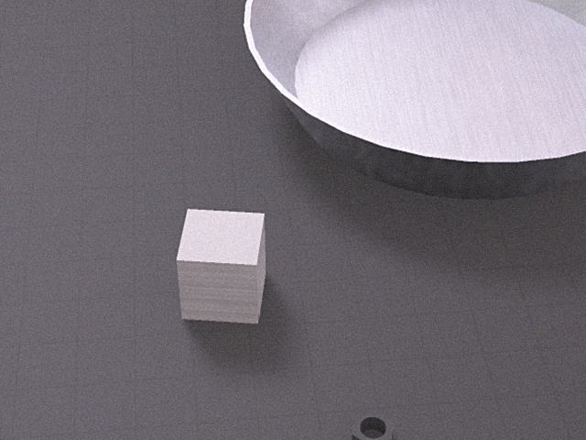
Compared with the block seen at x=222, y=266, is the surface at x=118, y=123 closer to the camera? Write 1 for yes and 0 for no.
0
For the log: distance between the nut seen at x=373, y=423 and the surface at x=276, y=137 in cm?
roughly 19.6 cm
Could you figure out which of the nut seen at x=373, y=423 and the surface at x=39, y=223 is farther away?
That's the surface at x=39, y=223.
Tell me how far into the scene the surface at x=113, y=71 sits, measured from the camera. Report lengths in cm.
Close to 68.2 cm.
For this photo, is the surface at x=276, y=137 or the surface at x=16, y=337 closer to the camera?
Closer: the surface at x=16, y=337
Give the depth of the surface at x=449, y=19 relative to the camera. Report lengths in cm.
71.4 cm, roughly.
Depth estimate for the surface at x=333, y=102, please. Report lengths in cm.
65.5 cm.
